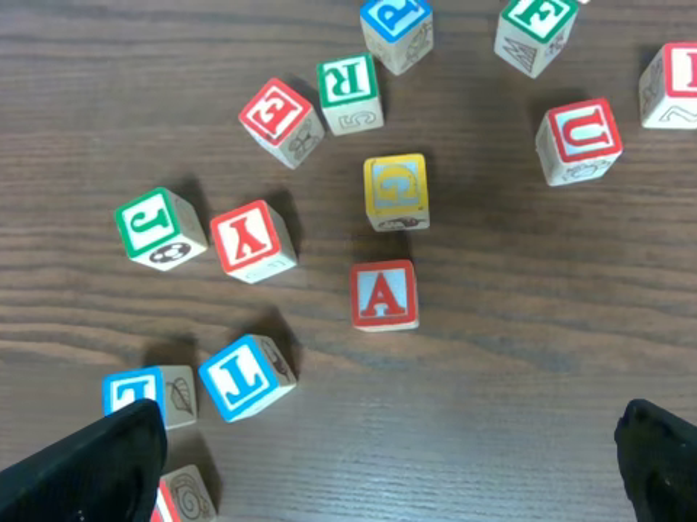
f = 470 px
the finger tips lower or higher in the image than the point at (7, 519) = higher
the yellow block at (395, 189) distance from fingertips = 6 in
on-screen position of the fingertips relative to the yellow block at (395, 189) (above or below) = below
